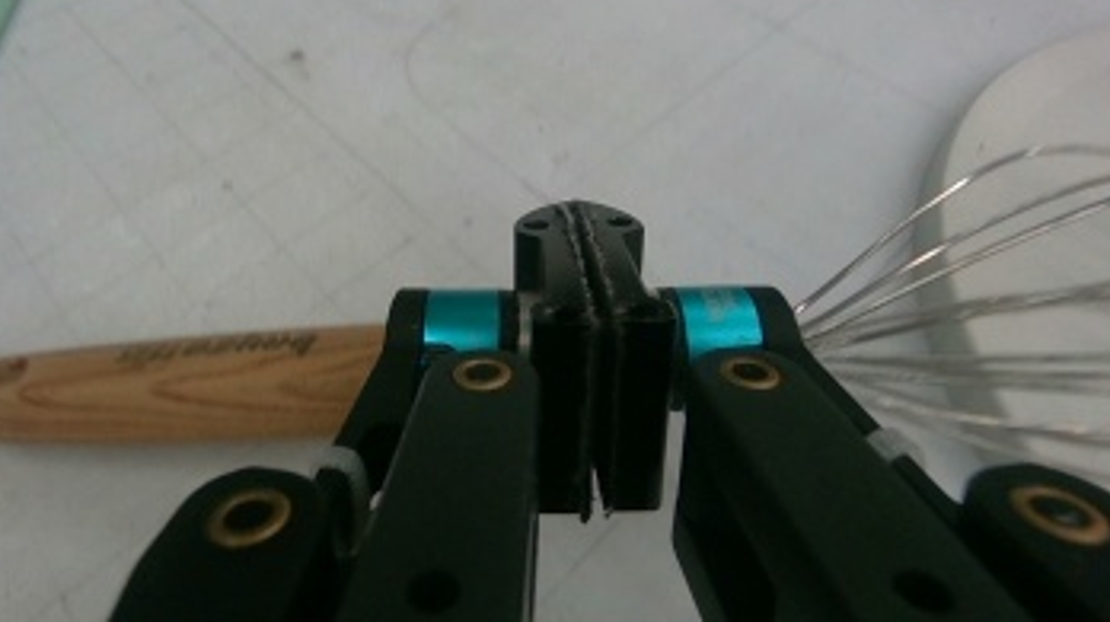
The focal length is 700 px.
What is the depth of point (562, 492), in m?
0.079
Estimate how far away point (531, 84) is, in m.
0.199
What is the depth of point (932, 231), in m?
0.156
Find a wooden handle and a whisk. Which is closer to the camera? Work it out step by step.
Wooden handle: at (253, 384), depth ~ 11.9 cm
Whisk: at (1028, 259), depth ~ 14.6 cm
Comparison: 11.9 < 14.6
Closer: wooden handle
